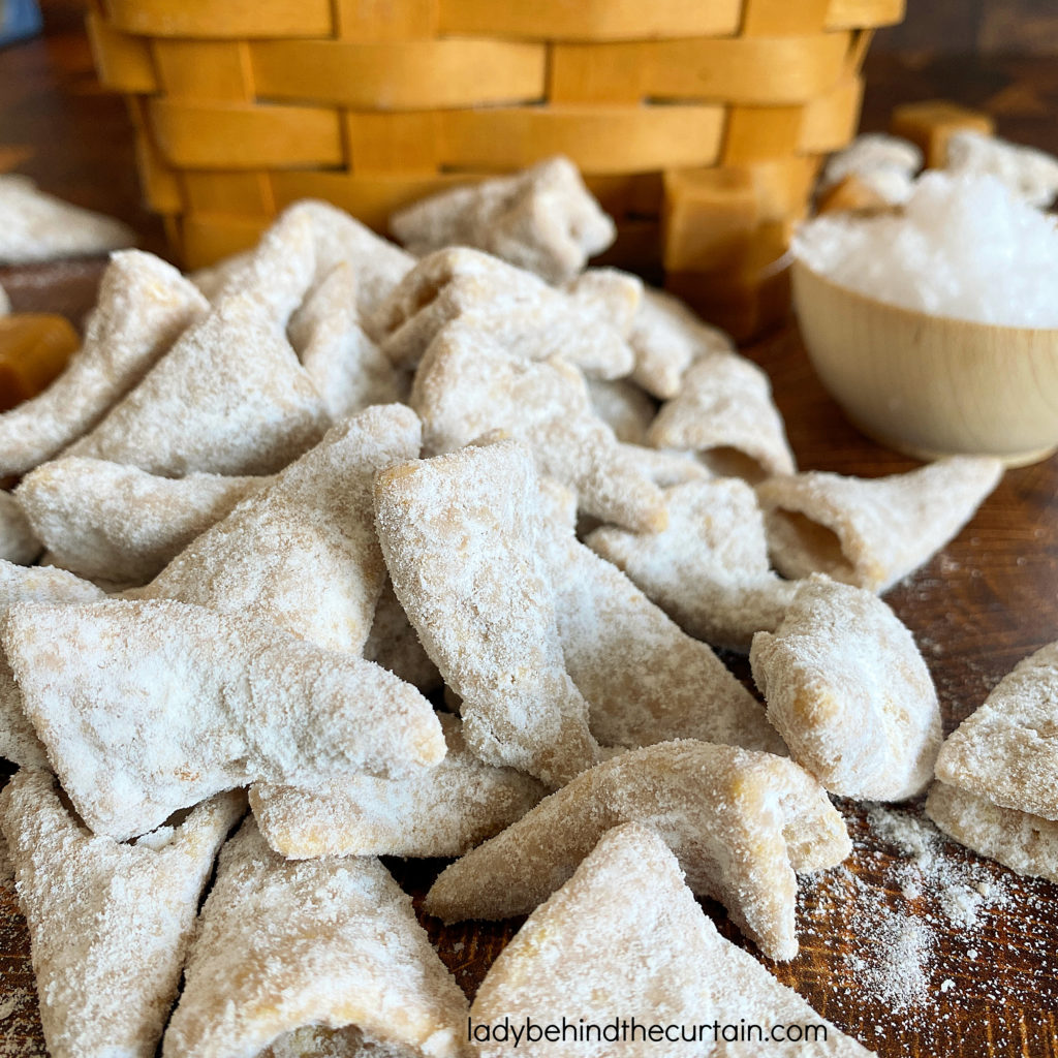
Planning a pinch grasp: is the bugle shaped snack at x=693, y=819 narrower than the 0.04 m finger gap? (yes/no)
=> Yes.
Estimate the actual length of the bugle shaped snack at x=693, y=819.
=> Estimated 0.035 m.
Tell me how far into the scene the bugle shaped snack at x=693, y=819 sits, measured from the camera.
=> 0.123 m from the camera.
